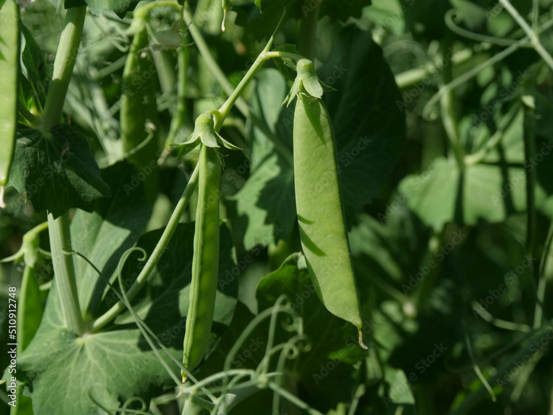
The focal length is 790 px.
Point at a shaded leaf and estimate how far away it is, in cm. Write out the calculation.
Location: (57, 171)
Edge pixels: (17, 143), (97, 198)
Apparent size = √((97 − 17)² + (198 − 143)²) = 97 px
Physical size ≈ 3.0 cm
Distance from the camera = focal length × physical size / apparent size = 790 × 3.0 / 97 = 24.4 cm
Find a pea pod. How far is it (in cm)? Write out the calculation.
Location: (322, 201)
Edge pixels: (302, 60), (364, 347)
Apparent size = √((364 − 302)² + (347 − 60)²) = 294 px
Physical size ≈ 8.0 cm
Distance from the camera = focal length × physical size / apparent size = 790 × 8.0 / 294 = 21.5 cm
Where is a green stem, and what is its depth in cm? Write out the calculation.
Location: (154, 254)
Edge pixels: (95, 331), (198, 168)
Apparent size = √((198 − 95)² + (331 − 168)²) = 193 px
Physical size ≈ 5.7 cm
Distance from the camera = focal length × physical size / apparent size = 790 × 5.7 / 193 = 23.3 cm
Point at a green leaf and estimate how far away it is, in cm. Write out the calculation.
Location: (363, 117)
Edge pixels: (355, 27), (368, 202)
Apparent size = √((368 − 355)² + (202 − 27)²) = 175 px
Physical size ≈ 6.5 cm
Distance from the camera = focal length × physical size / apparent size = 790 × 6.5 / 175 = 29.3 cm
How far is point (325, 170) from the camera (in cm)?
21.3
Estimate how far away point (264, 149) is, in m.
0.305
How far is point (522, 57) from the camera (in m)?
0.351
